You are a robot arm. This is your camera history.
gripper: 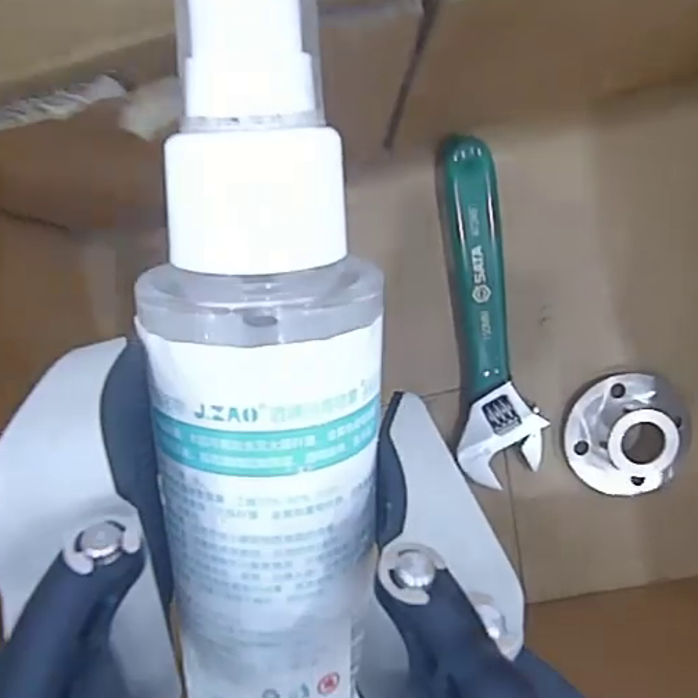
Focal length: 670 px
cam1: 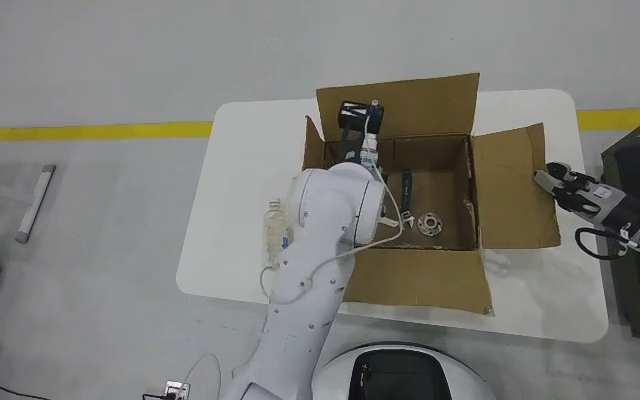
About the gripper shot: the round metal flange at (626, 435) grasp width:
53 millimeters
